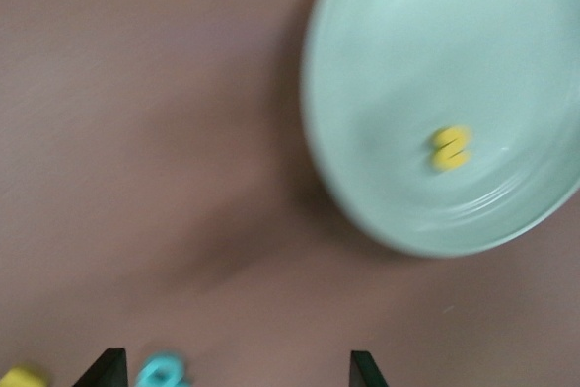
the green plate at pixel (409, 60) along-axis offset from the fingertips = 6 centimetres
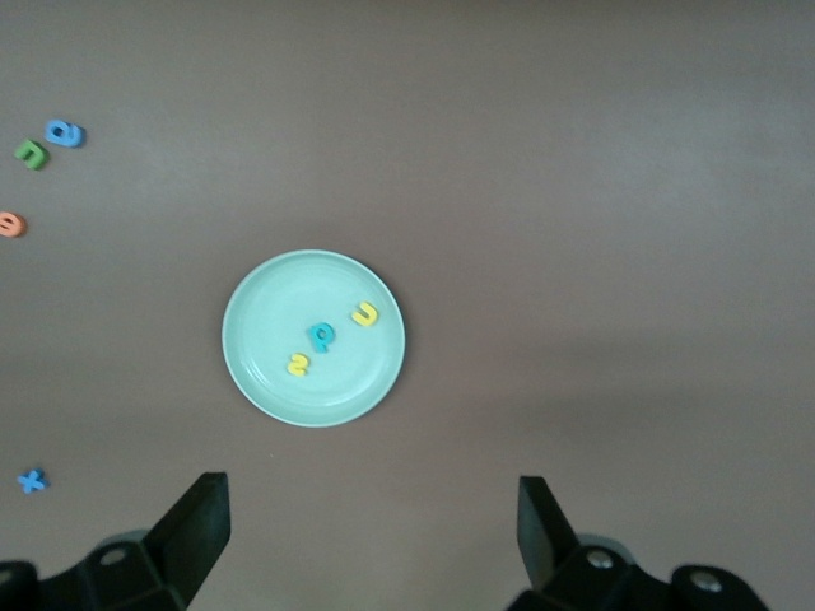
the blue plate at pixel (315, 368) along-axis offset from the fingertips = 40 centimetres
